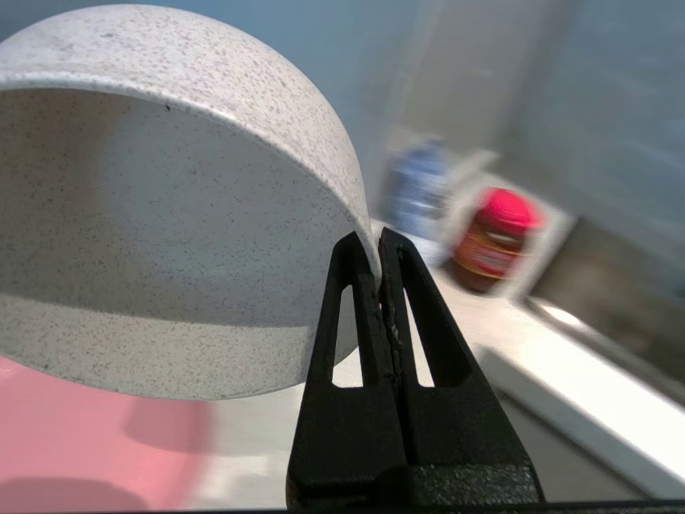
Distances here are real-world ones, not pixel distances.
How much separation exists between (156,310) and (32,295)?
0.148ft

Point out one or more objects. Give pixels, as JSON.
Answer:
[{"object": "bowl", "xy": [120, 208]}, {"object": "red-lidded jar", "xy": [495, 242]}]

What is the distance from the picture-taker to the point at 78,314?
174 mm

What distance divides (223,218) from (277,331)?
0.169 feet

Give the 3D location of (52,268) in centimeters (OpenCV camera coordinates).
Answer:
(-10.5, 0.4, 16.7)

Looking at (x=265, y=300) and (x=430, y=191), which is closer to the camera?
(x=265, y=300)

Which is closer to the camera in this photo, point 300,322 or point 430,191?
point 300,322

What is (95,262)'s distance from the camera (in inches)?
7.10

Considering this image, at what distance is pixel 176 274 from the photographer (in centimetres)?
19.7

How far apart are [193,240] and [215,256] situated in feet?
0.037

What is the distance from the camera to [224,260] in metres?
0.200

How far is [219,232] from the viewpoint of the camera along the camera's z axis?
196 millimetres

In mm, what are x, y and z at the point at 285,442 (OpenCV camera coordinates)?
(-43, 140, 350)

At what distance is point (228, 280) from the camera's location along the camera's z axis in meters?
0.201

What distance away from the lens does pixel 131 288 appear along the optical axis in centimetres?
19.0

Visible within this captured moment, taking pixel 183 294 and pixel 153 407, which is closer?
pixel 183 294

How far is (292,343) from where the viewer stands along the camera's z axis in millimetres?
187

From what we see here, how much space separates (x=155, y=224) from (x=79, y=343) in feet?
0.175
